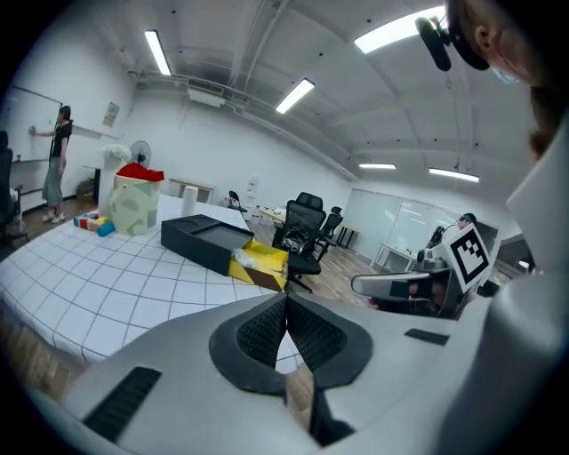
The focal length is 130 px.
The camera is separated from the spot at pixel [201, 210] by 84.6 cm.
Measured from the camera, the package at pixel [244, 258] is 33.7 cm away.
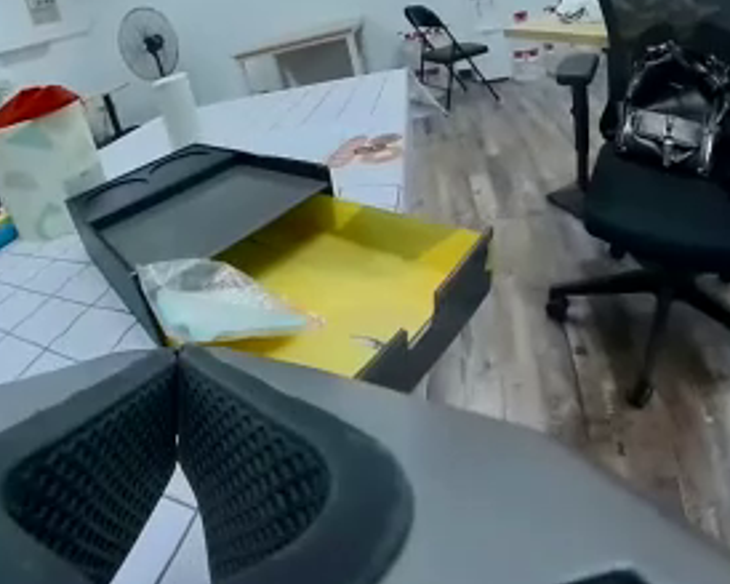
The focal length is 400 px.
The camera is separated from the spot at pixel [147, 233] by 33.1 cm.
Measured from the camera, the packet at pixel [214, 305] is 25.9 cm away.
